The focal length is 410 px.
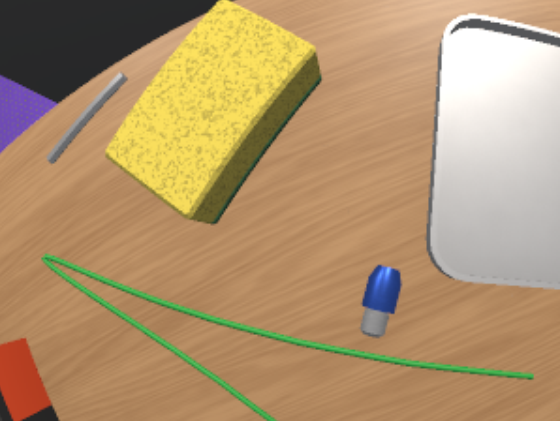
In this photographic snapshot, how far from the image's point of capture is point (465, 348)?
7.67 inches

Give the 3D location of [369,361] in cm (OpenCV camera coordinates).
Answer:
(4.6, 8.0, 20.5)

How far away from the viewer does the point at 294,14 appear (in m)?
0.238

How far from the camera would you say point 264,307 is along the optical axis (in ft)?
0.720

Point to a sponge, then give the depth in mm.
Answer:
(215, 111), 197 mm

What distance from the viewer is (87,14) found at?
1.930ft

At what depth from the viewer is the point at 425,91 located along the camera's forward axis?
21.7 centimetres

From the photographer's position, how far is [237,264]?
225mm

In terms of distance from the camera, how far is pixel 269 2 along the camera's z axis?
0.797ft

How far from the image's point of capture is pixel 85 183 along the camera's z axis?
25.3 centimetres

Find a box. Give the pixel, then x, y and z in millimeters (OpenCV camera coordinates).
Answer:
(8, 416), at (-183, 110, 203)

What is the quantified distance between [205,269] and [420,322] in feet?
0.398

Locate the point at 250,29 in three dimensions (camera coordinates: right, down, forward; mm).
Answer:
(-20, -92, 200)

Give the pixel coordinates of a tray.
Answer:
(540, 160)

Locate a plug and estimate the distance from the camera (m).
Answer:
[380,299], 0.191 m
